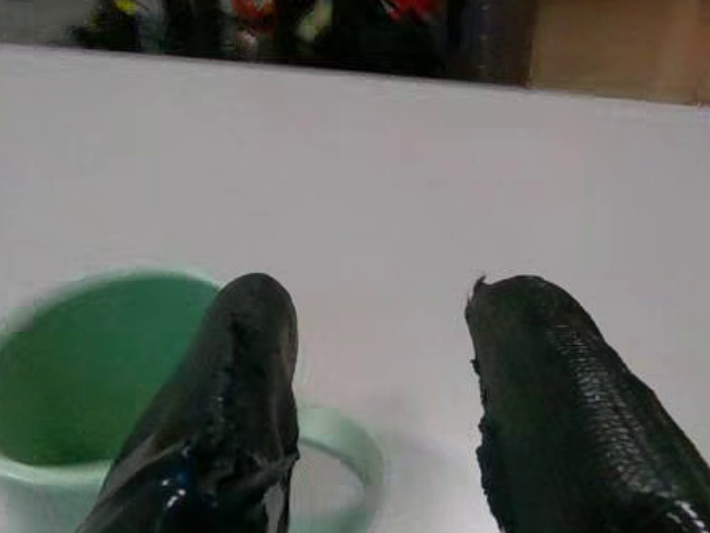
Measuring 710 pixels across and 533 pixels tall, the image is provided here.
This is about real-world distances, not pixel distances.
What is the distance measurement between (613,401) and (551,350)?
10 mm

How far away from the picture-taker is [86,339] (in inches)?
8.42

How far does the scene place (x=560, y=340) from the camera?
75 millimetres

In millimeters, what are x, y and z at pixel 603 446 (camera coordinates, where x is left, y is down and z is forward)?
(-24, 17, 63)

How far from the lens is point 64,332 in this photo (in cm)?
20.8

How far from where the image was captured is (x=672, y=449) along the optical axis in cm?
6.1

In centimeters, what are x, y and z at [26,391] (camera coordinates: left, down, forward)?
(10.2, 3.9, 19.9)

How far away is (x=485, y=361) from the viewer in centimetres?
8.8

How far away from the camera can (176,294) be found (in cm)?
21.5

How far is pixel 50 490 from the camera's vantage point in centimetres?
16.7

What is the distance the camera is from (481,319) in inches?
3.65

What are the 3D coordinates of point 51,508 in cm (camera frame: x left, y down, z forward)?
(8.3, 6.6, 17.5)

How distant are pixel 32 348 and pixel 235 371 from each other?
157mm

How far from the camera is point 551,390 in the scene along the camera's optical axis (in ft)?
0.235
